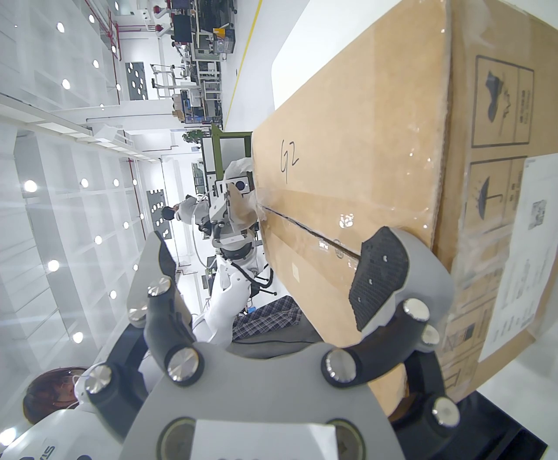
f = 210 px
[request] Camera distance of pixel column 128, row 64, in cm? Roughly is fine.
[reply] That's 590 cm.
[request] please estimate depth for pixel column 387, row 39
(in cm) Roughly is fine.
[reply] It's about 9 cm away.
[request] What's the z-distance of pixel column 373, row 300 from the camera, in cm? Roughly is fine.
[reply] It's roughly 8 cm from the lens.
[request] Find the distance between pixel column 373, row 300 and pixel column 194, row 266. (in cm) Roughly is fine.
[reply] My estimate is 677 cm.
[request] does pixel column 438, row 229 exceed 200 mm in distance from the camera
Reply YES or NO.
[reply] NO
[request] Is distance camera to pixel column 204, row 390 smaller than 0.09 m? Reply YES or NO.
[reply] YES
